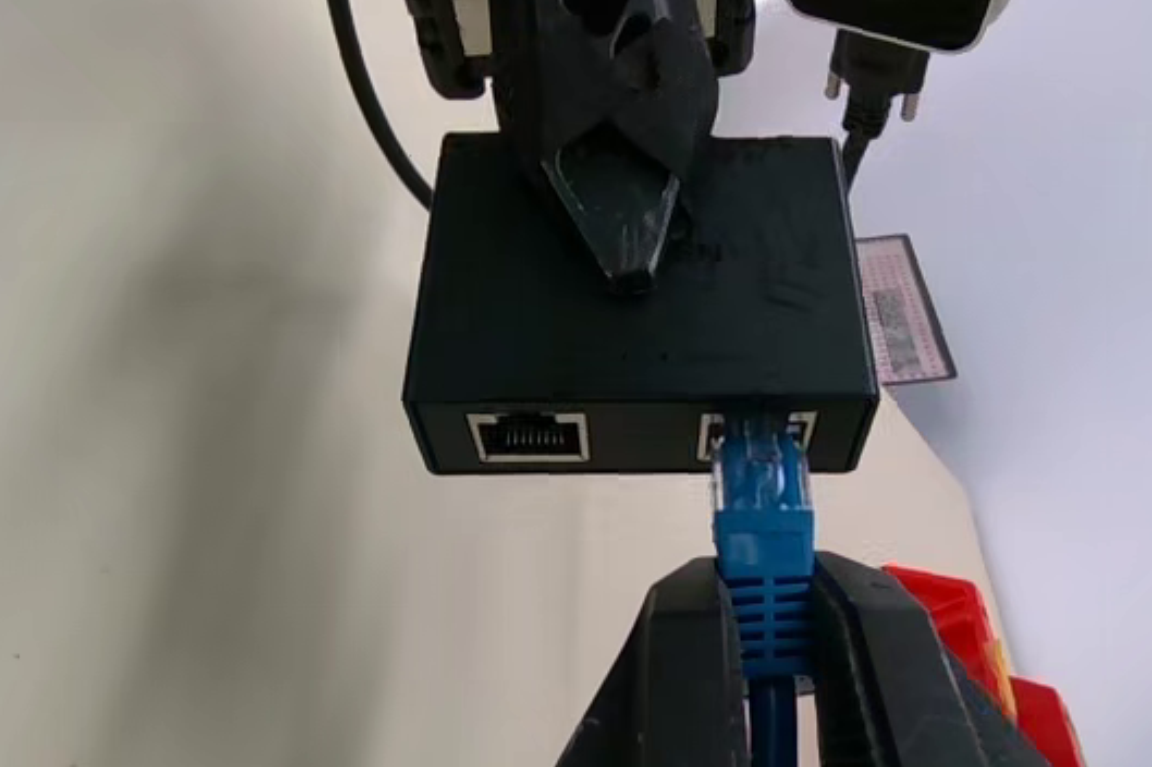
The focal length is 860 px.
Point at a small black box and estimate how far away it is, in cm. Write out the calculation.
Position in the image: (541, 373)
Opposite edges: (419, 305), (861, 305)
Apparent size = 861 - 419 = 442 px
Actual size ≈ 5.8 cm
Distance = focal length · actual size / apparent size = 860 · 5.8 / 442 = 11.3 cm
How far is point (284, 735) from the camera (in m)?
0.18
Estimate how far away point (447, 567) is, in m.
0.24
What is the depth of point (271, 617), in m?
0.19
